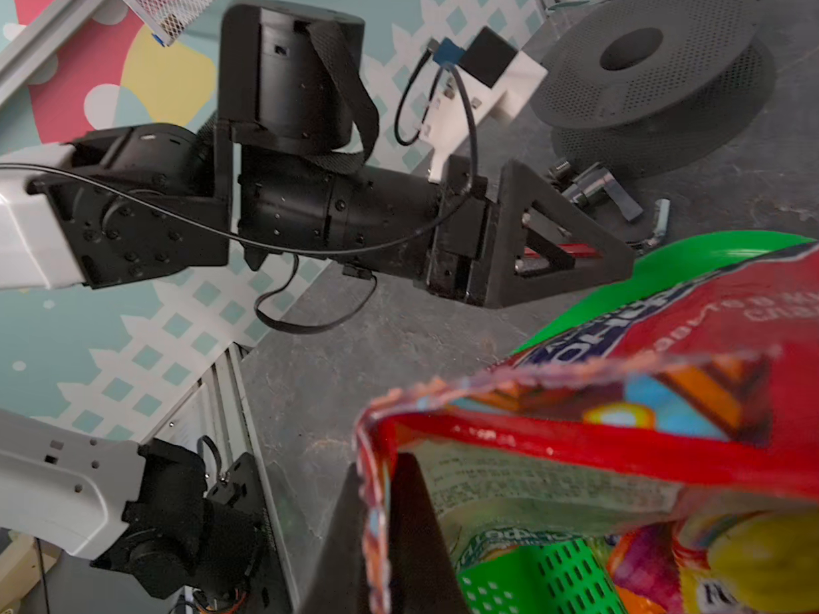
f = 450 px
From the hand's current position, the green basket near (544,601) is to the right.
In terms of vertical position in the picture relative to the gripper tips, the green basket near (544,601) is further down.
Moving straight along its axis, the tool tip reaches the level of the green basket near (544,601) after 2.8 in.
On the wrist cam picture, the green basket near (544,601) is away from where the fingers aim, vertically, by 7.0 in down.
